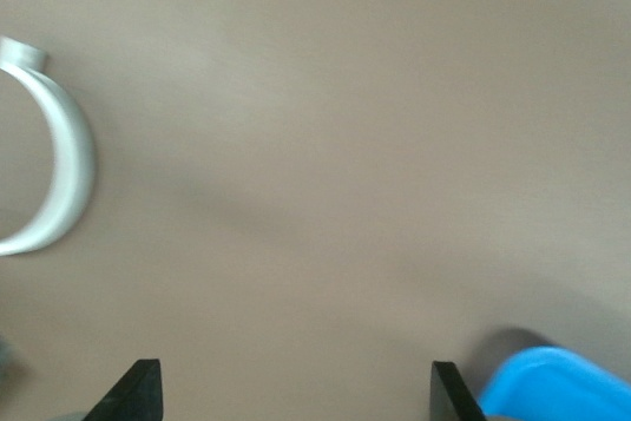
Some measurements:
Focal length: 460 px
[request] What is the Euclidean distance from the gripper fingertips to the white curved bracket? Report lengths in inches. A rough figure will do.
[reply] 14 inches.
